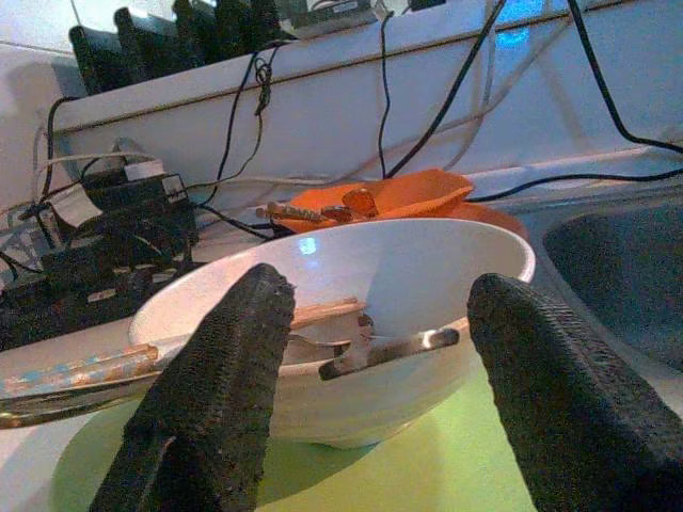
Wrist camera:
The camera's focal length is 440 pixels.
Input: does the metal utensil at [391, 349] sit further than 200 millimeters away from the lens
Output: no
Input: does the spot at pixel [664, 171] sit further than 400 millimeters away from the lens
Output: yes
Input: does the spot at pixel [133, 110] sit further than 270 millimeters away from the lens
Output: yes
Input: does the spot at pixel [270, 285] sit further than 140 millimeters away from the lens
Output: no
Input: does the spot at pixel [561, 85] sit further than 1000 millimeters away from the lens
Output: no
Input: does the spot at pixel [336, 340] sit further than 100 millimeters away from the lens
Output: yes
